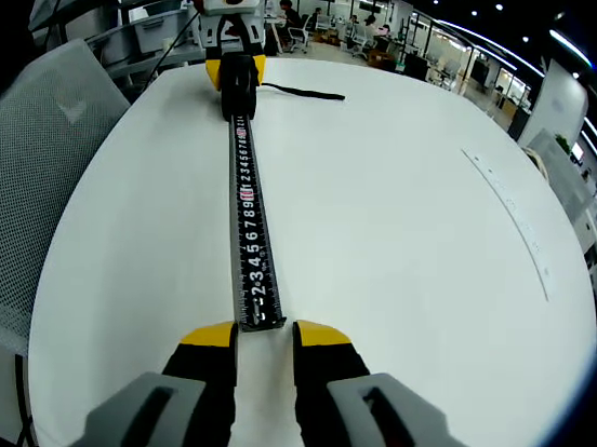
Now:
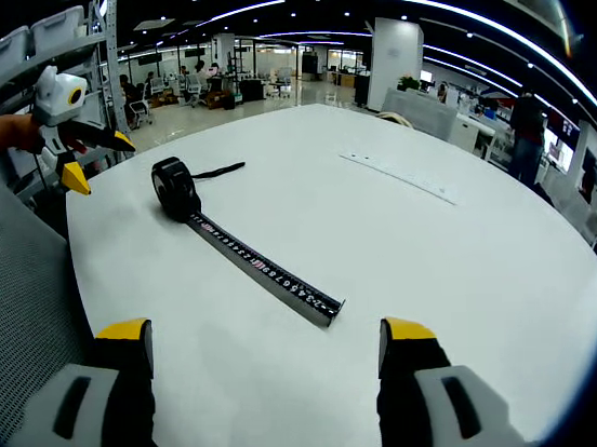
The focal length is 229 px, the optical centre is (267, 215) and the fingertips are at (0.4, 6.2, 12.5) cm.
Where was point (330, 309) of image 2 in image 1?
[265, 315]
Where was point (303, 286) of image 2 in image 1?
[265, 254]
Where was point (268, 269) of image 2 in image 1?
[251, 205]
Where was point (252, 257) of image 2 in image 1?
[250, 182]
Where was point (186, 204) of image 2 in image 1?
[238, 102]
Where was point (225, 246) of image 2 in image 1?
[236, 157]
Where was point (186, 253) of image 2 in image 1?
[205, 149]
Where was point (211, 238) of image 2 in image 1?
[233, 143]
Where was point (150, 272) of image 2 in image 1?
[159, 153]
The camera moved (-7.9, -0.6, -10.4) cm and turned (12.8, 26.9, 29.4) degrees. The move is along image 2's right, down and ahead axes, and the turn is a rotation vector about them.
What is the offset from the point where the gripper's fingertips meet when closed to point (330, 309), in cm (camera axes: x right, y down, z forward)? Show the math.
Match in image 1: (265, 315)
Lens distortion: small
Without the rotation = (265, 315) rotated by (-12.8, -26.9, -29.4) degrees = (224, 407)
Parallax in x = 224 - 330 = -106 px
Pixels from centre = 224 - 267 = -43 px
Depth = (focal length × move right - pixels from centre × move ahead) / parallax = (229 × (-7.9) - (-43) × (-10.4)) / (-106) = (-1809.1 - 447.2) / (-106) = -2256.3 / (-106) = 21.3 cm
Right of the camera ≈ 6.4 cm
Down from the camera ≈ 9.6 cm
From the fingertips = (right, down, depth) - fingertips = (6.4, 9.6, 21.3) - (0.4, 6.2, 12.5) = (6.0, 3.4, 8.8) cm
Between the fingers? no
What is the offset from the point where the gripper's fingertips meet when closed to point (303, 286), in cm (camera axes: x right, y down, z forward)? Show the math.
Match in image 1: (265, 254)
Lens distortion: small
Without the rotation = (265, 254) rotated by (-12.8, -26.9, -29.4) degrees = (188, 341)
Parallax in x = 188 - 303 = -115 px
Pixels from centre = 188 - 267 = -79 px
Depth = (focal length × move right - pixels from centre × move ahead) / parallax = (229 × (-7.9) - (-79) × (-10.4)) / (-115) = (-1809.1 - 821.6) / (-115) = -2630.7 / (-115) = 22.9 cm
Right of the camera ≈ 3.7 cm
Down from the camera ≈ 7.5 cm
From the fingertips = (right, down, depth) - fingertips = (3.7, 7.5, 22.9) - (0.4, 6.2, 12.5) = (3.3, 1.3, 10.4) cm
Between the fingers? no
